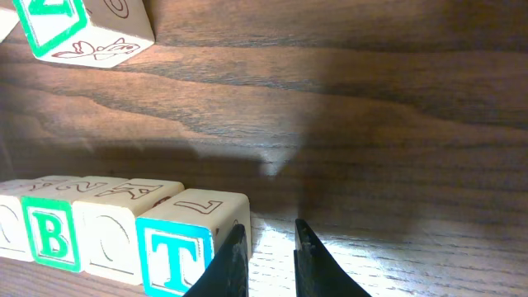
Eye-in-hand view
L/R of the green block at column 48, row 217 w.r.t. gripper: Left.
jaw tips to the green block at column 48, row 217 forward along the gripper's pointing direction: 0.5 in.
